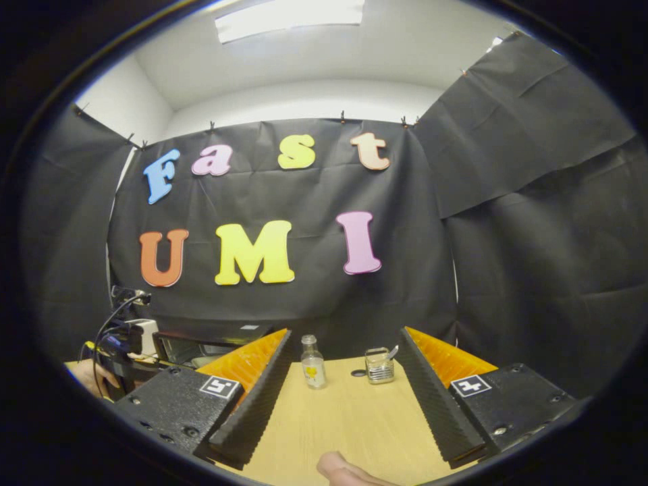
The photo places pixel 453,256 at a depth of eighty-seven centimetres.
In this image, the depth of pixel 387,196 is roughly ninety-six centimetres.
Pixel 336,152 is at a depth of one hundred four centimetres.
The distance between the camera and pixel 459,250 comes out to eighty-two centimetres.
